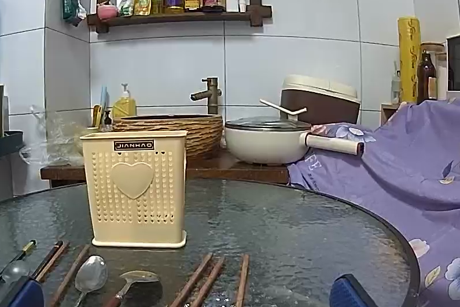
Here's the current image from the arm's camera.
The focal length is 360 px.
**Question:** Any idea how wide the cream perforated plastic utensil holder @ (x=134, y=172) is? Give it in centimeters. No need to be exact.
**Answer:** 13 centimeters

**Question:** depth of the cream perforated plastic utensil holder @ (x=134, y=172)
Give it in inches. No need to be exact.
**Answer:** 18 inches

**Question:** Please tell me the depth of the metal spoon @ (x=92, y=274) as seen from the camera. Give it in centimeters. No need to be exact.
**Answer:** 38 centimeters

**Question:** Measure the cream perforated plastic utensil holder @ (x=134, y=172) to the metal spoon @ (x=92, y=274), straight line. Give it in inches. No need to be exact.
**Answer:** 6 inches

